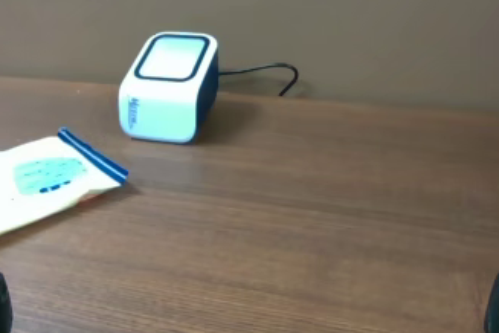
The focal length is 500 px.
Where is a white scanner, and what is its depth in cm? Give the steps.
Position in the image: (170, 84)
Opposite edges: (121, 87), (217, 87)
Apparent size = 217 - 121 = 96 px
Actual size ~ 10.5 cm
Depth = focal length * actual size / apparent size = 500 * 10.5 / 96 = 54.7 cm
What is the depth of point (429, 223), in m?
0.40
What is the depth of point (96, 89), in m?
0.67
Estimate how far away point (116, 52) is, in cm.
68.2
